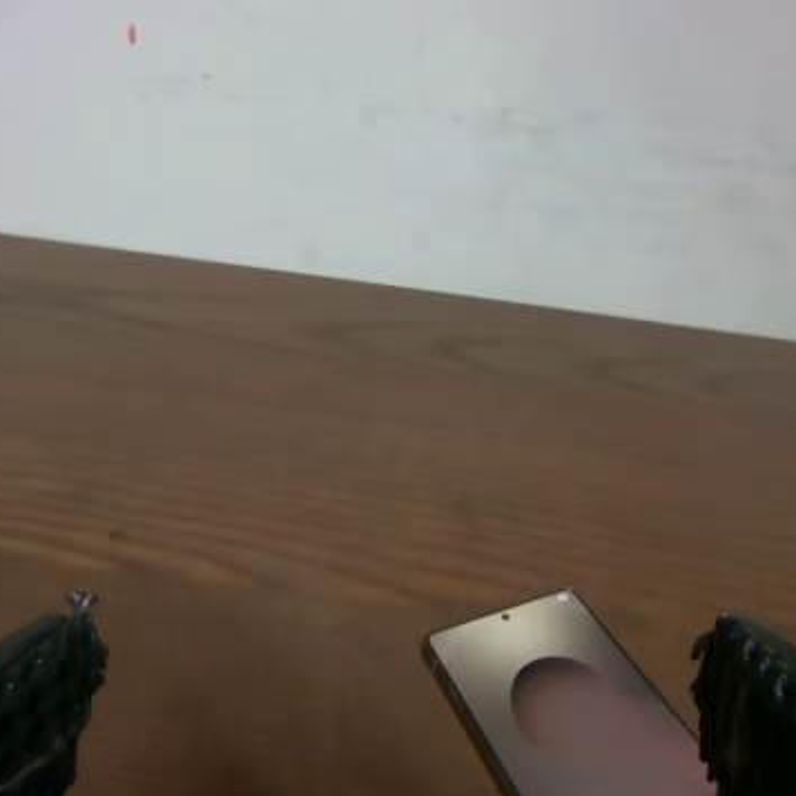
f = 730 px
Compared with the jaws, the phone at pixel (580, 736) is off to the right.
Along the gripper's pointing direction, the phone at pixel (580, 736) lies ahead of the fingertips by 11.5 cm.
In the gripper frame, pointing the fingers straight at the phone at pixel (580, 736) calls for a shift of 6.8 cm to the right and 15.7 cm down.
